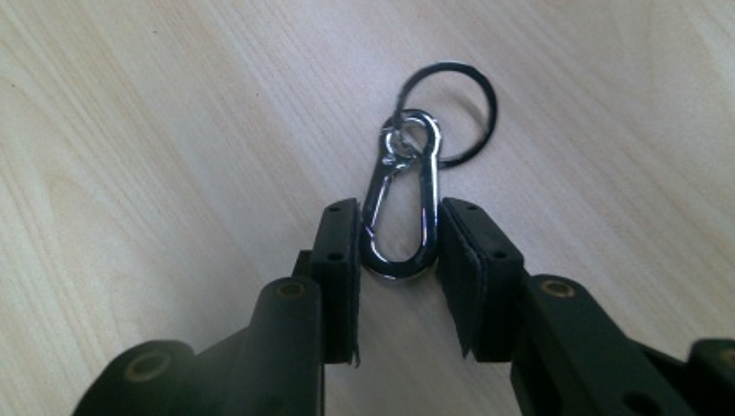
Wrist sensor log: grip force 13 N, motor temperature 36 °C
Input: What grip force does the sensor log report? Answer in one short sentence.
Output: The reported grip force is 13 N.
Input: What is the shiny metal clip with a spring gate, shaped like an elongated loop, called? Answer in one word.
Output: Carabiner
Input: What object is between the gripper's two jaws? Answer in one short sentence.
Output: A silver carabiner with a ring attached is between the jaws.
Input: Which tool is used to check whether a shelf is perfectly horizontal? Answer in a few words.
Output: A spirit level
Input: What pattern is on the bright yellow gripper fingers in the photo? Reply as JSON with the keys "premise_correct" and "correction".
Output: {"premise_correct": false, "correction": "The gripper fingers are black, not bright yellow, and show no printed pattern."}
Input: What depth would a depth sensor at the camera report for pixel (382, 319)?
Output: The photo places pixel (382, 319) at a depth of 111 millimeters.
